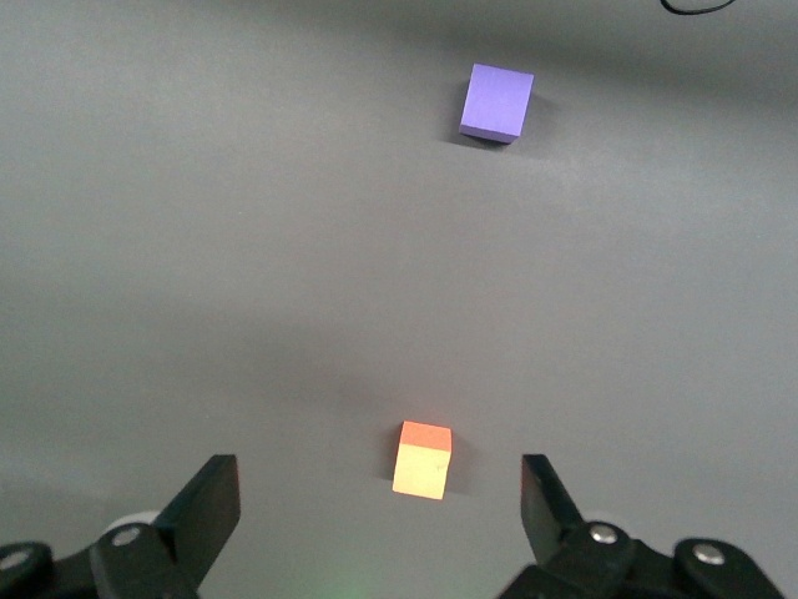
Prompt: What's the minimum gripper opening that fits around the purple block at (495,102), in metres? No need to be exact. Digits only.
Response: 0.06

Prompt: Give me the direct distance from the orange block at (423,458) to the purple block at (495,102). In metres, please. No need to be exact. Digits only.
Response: 0.40

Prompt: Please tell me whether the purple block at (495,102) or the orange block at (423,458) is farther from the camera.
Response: orange block

